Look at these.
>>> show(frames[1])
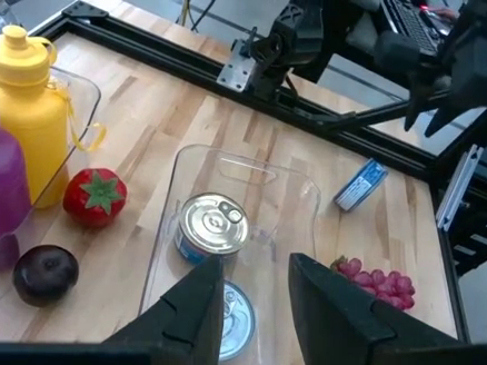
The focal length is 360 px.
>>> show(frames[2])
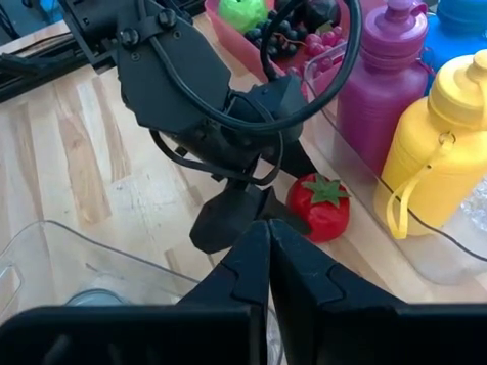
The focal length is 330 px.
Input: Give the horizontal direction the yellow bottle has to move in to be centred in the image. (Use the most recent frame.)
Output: left
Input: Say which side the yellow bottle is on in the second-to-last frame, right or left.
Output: left
